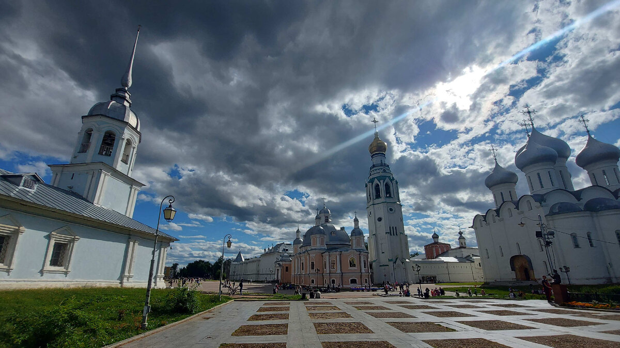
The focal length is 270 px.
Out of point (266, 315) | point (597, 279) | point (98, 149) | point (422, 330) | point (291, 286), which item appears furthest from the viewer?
point (291, 286)

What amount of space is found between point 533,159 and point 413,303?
3218 cm

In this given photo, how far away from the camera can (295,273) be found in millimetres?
55812

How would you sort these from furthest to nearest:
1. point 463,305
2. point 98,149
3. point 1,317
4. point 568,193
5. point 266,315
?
point 568,193, point 98,149, point 463,305, point 266,315, point 1,317

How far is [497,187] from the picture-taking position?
4466 cm

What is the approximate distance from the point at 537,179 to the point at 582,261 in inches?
545

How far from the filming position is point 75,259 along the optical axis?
15.8m

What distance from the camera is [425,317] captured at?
13.1 m

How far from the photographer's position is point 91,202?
2016cm

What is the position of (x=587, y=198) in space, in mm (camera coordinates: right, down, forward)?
(35342, 3123, 34594)

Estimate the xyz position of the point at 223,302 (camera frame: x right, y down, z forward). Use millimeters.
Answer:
(-6270, 9358, 19812)

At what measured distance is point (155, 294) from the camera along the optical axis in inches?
702

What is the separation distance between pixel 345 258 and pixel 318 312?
114ft

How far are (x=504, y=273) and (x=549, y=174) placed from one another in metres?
15.4

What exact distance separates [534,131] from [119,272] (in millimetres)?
53992

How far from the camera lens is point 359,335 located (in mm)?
9133

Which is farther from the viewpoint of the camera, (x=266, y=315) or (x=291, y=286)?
(x=291, y=286)

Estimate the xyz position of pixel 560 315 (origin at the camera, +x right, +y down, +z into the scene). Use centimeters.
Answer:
(1246, 702, 1351)

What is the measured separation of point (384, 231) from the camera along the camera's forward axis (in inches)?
2146

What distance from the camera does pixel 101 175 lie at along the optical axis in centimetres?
2094

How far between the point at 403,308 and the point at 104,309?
1582 cm

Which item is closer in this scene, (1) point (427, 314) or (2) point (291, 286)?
(1) point (427, 314)

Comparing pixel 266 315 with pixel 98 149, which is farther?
pixel 98 149
